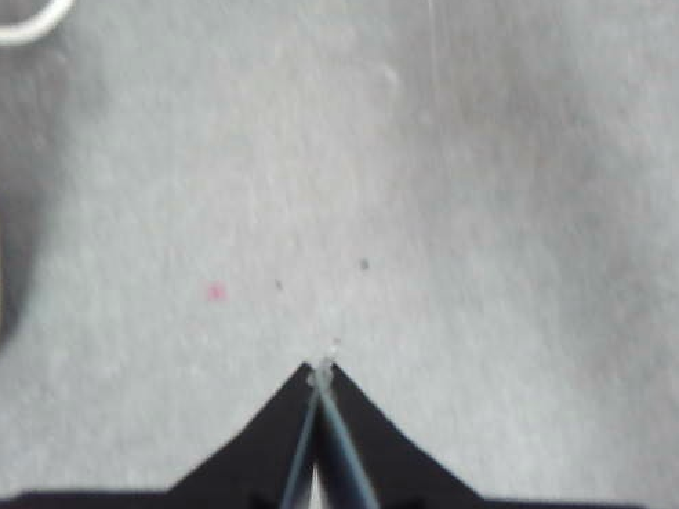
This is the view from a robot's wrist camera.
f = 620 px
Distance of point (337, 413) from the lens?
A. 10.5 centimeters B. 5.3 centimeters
A
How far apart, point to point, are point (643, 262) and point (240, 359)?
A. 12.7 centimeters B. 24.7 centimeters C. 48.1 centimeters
B
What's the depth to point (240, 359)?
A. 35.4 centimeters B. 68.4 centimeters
A
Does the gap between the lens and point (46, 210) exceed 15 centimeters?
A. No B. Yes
B
